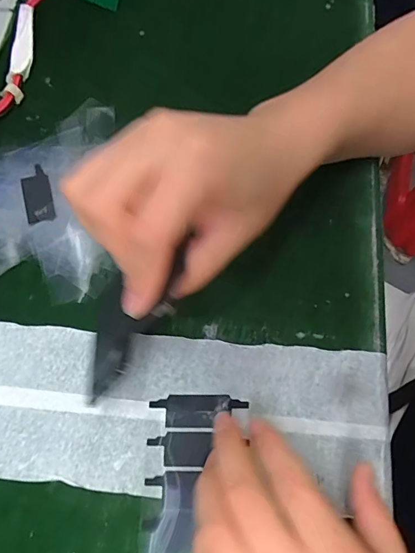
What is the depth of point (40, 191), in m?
0.29
